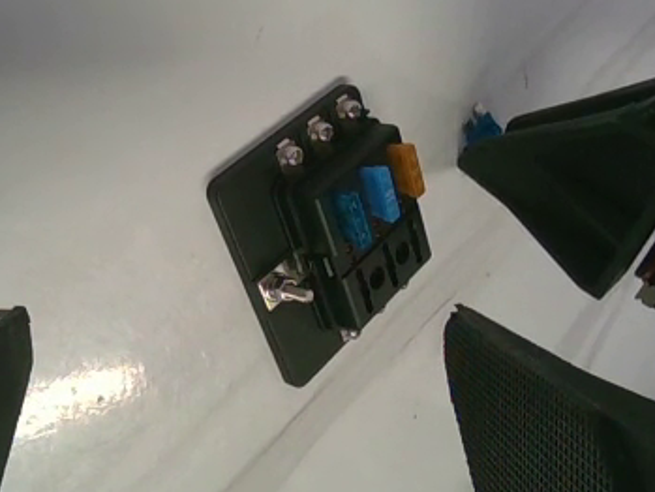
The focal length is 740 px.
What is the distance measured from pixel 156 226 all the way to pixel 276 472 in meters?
0.111

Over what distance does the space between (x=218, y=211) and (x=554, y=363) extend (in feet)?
0.423

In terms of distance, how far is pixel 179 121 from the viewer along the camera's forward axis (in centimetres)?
20.8

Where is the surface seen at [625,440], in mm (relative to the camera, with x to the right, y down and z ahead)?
(33, 22, 87)

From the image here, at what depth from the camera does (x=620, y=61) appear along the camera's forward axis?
16.37 inches

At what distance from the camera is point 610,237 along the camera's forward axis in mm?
271

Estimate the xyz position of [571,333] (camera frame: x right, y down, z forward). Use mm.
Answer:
(136, 49, 435)

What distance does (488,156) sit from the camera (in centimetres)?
30.0

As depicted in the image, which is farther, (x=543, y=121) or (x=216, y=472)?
(x=543, y=121)

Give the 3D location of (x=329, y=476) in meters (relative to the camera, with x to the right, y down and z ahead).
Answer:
(0.000, 0.090, 0.293)

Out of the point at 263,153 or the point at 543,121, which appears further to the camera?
the point at 543,121

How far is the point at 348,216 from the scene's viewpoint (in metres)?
0.232

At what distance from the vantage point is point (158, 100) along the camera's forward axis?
0.663 feet

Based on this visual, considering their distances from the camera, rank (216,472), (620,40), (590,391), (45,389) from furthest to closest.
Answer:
(620,40) > (216,472) > (45,389) > (590,391)

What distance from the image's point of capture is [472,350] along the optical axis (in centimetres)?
13.9

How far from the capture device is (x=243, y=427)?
252mm

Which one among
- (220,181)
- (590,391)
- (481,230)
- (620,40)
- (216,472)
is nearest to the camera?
(590,391)

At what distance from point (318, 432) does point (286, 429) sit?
1.9cm

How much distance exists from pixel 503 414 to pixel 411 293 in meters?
0.189

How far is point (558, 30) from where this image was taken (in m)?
0.360

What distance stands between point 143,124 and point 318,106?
0.067 m

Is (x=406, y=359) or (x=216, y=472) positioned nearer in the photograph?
(x=216, y=472)

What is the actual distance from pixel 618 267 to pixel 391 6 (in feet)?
0.398
